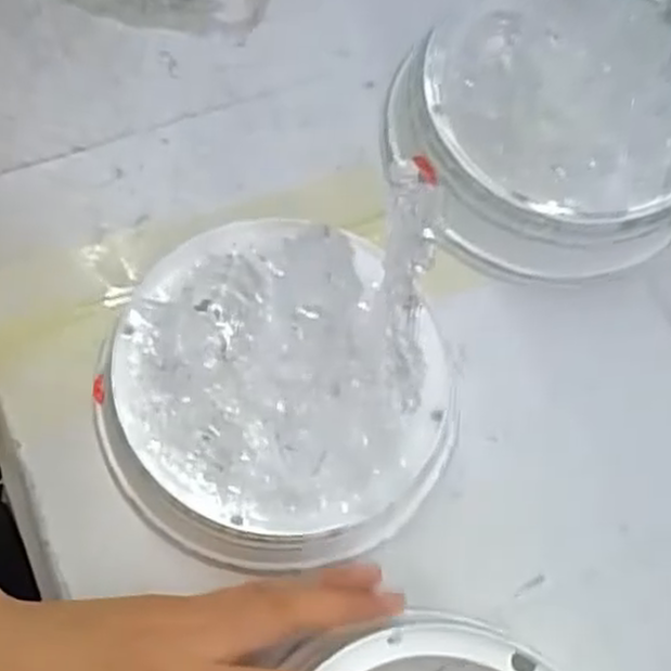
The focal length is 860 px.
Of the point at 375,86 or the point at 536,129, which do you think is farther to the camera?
the point at 375,86

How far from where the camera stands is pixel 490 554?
37.9 centimetres

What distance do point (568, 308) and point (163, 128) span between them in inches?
8.32

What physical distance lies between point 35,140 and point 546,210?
0.241m

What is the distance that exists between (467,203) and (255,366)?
13.2 centimetres

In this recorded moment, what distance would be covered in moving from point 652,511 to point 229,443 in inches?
7.43

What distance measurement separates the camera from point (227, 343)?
35.1cm

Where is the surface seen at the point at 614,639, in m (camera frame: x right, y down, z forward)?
(0.116, 0.128, 0.367)

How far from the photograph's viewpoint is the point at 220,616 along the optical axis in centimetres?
29.8

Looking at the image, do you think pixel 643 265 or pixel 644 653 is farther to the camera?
pixel 643 265

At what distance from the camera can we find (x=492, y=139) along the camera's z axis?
417 millimetres

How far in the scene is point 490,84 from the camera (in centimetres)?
41.2

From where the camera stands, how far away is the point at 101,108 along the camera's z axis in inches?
17.20

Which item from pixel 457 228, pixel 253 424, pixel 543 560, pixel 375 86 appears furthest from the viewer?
pixel 375 86

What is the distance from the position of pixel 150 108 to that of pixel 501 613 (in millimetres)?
291

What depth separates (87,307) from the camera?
0.402 meters

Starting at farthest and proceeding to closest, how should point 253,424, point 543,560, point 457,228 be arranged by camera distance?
1. point 457,228
2. point 543,560
3. point 253,424

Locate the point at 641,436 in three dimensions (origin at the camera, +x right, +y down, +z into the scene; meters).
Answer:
(0.133, 0.047, 0.405)

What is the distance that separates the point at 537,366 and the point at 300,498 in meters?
0.138

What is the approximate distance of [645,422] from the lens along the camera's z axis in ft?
1.338

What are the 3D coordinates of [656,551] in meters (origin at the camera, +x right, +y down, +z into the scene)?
(0.136, 0.094, 0.385)

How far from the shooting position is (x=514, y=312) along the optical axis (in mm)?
423
